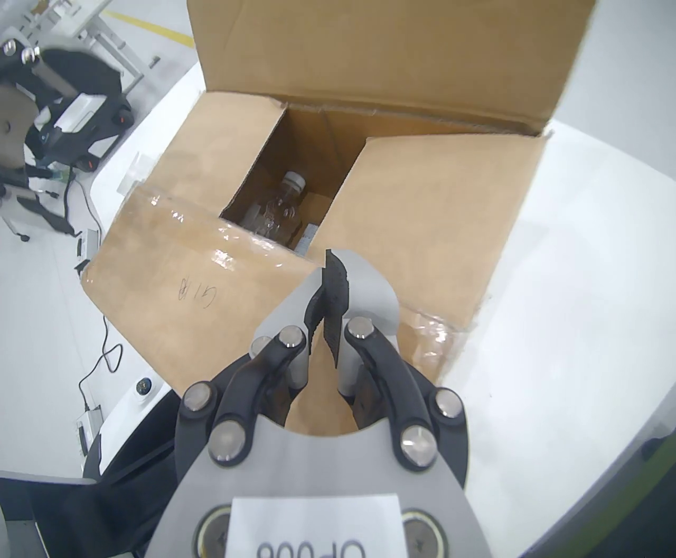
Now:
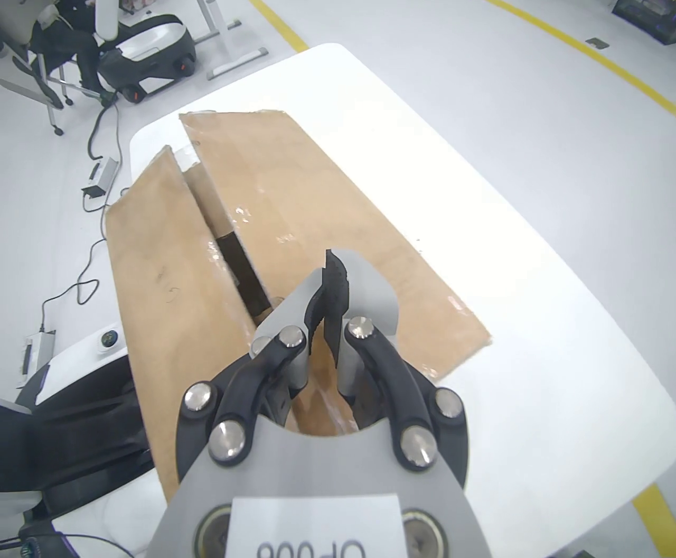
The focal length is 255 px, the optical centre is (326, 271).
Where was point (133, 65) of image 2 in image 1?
[76, 137]
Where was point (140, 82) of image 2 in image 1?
[89, 150]
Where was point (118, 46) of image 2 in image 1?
[56, 125]
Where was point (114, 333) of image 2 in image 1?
[146, 379]
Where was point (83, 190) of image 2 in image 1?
[76, 268]
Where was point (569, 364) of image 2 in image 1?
[590, 211]
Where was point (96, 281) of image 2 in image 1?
[119, 345]
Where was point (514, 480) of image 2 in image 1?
[580, 348]
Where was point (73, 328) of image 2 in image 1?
[114, 395]
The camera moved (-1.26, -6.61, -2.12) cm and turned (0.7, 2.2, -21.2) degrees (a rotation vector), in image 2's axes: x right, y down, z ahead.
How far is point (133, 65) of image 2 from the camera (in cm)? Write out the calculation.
Match in image 1: (76, 137)
Lens distortion: too large to triangulate
Depth by eye: about 157.8 cm
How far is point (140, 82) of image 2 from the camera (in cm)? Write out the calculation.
Match in image 1: (89, 150)
Lens distortion: too large to triangulate
Depth by eye: about 175.2 cm
